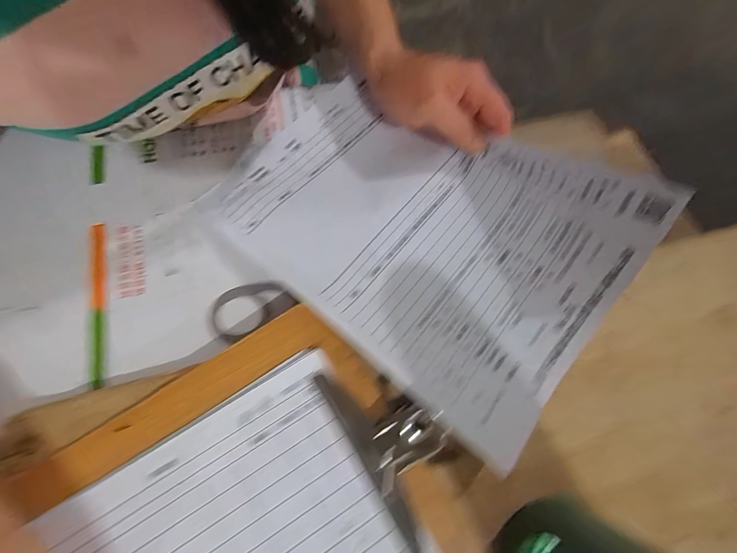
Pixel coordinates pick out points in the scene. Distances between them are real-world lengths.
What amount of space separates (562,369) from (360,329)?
0.134 metres

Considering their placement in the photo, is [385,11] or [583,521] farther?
[385,11]

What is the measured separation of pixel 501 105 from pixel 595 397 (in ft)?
0.728

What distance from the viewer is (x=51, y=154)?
27.2cm

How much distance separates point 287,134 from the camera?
0.300 metres

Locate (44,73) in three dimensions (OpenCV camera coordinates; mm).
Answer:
(-155, -97, 158)

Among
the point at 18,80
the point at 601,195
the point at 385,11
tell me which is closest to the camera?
the point at 18,80

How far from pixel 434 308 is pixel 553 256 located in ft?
0.304

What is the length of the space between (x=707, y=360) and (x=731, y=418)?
3.8 cm

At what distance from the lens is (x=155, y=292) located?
25.1 cm

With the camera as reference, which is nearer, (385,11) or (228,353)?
(228,353)

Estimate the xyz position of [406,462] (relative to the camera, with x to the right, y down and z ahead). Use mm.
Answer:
(22, 110, 195)

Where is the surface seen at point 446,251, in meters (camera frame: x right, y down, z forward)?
(0.061, -0.020, 0.259)

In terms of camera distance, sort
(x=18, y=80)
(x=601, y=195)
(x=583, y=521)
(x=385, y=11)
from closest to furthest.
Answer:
(x=18, y=80)
(x=583, y=521)
(x=601, y=195)
(x=385, y=11)

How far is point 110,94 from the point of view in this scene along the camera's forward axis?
7.04 inches

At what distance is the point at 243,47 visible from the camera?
7.93 inches

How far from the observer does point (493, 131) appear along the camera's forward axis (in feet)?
0.855

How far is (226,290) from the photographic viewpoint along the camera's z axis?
0.256m

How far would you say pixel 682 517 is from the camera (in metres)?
0.208

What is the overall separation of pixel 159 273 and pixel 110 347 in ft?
0.202

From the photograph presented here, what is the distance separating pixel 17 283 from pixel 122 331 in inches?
3.68

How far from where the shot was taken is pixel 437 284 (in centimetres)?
24.8

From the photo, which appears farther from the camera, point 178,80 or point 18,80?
point 178,80
